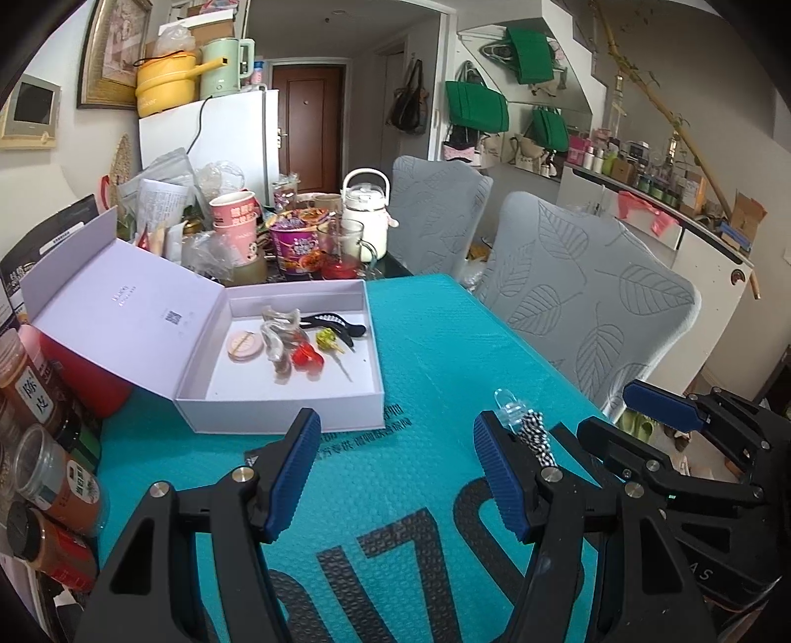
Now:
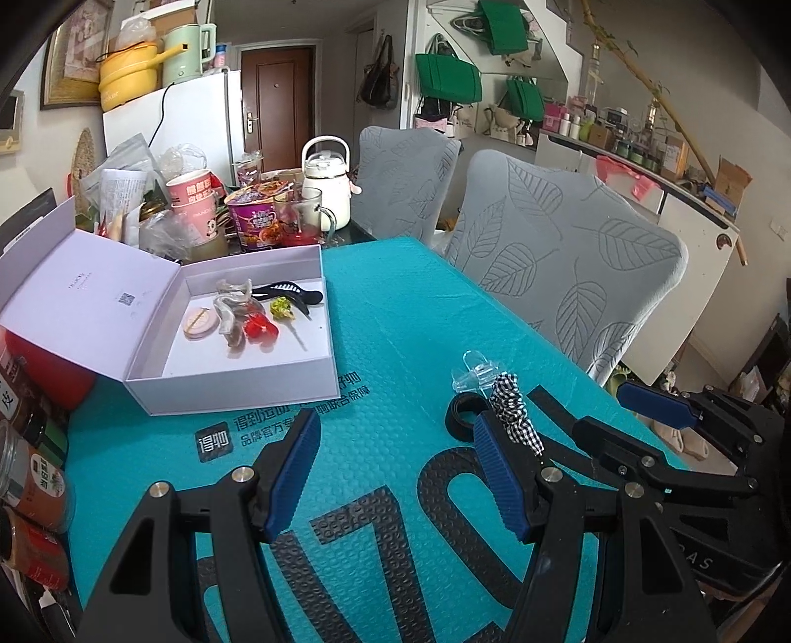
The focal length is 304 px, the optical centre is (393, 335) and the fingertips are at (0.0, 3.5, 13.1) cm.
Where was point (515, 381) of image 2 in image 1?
[541, 419]
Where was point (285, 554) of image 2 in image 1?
[332, 567]
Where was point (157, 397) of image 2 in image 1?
[205, 416]
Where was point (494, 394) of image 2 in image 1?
[522, 430]
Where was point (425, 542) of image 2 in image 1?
[458, 557]
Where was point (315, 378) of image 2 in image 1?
[361, 408]
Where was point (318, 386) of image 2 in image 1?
[363, 416]
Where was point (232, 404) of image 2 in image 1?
[279, 428]
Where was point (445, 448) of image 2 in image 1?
[478, 477]
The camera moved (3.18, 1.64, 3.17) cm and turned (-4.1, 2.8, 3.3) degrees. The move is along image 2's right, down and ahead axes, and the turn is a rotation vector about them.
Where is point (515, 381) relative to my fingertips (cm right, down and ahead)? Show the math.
In image 1: (541, 419)
Lens distortion: too large to triangulate
Depth by eye ≈ 27.8 cm
Right of the camera ≈ 11.9 cm
Down from the camera ≈ 4.6 cm
Offset = (right, down, depth) - fingertips = (11.9, 4.6, 27.8) - (0.0, 3.5, 13.1) = (11.9, 1.1, 14.7) cm
Is that point where the fingertips would close? no
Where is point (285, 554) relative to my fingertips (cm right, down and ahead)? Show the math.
In image 1: (332, 567)
Lens distortion: too large to triangulate
Depth by eye ≈ 17.4 cm
Right of the camera ≈ -8.2 cm
Down from the camera ≈ 16.5 cm
Offset = (right, down, depth) - fingertips = (-8.2, 16.5, 17.4) - (0.0, 3.5, 13.1) = (-8.2, 13.0, 4.3) cm
Is that point where the fingertips would close? no
